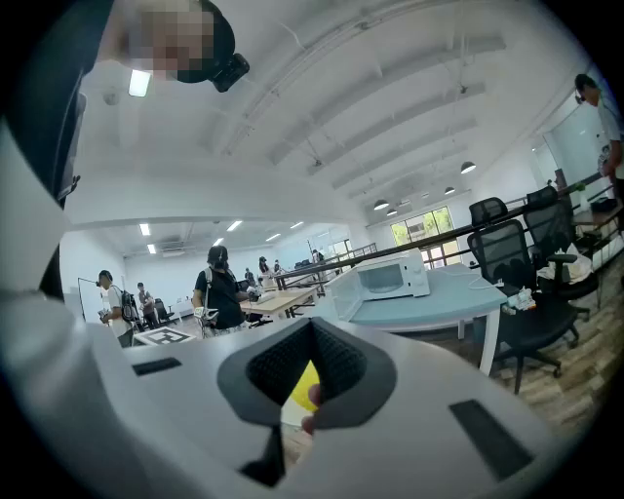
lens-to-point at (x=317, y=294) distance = 2.02 meters
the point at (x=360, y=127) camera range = 2.88 meters
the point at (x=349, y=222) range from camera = 5.88 meters
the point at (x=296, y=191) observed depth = 3.86 meters
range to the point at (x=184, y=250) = 4.84 meters
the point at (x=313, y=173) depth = 4.23 meters
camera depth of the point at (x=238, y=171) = 2.63 meters
